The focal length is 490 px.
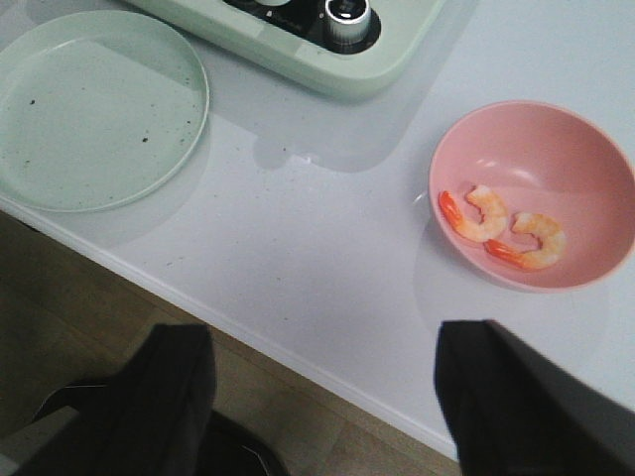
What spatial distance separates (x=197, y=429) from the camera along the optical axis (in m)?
0.099

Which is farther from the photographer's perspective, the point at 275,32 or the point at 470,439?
the point at 275,32

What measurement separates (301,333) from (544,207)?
19.9 cm

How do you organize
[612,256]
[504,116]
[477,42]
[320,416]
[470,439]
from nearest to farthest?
[470,439] → [612,256] → [504,116] → [477,42] → [320,416]

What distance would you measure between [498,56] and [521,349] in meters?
0.389

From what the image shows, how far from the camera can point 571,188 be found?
35.3 cm

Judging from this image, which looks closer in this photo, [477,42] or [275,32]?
[275,32]

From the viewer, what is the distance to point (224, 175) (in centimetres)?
38.1

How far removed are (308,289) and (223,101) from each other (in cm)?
17.3

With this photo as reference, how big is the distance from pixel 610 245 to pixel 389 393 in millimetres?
172

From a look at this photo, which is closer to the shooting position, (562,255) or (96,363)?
(562,255)

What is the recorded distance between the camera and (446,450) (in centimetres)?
31.3

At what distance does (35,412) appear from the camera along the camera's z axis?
3.458 feet

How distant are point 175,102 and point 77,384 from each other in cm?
87.9

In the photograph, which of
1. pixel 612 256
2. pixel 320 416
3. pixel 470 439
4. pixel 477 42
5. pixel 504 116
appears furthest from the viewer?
pixel 320 416

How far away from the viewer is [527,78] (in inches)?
16.47

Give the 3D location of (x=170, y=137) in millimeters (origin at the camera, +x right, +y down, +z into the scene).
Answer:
(-114, -70, 387)

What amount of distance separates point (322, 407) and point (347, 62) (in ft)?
2.905

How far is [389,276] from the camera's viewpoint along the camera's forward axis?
355mm

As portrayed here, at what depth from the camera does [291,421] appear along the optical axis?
1059 millimetres

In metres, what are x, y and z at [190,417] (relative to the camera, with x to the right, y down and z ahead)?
(-0.024, 0.036, 0.094)

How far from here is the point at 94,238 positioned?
1.189 ft

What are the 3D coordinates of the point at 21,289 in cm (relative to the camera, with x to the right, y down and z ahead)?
(-68.6, 14.6, 115.4)
